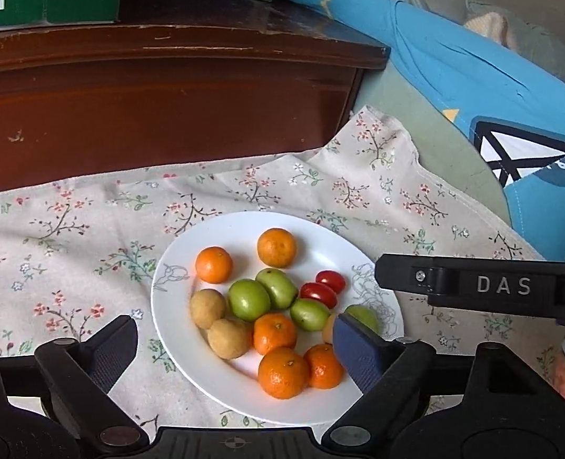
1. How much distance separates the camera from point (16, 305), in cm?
Its depth is about 23.9 cm.
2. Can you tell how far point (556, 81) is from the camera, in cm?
That's 28.3 cm.
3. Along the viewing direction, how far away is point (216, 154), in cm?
I'd say 41.7 cm.
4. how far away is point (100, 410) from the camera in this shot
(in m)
Looks like 0.065 m.
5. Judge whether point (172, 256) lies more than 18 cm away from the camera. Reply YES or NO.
YES.
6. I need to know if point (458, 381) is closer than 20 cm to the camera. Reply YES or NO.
YES.
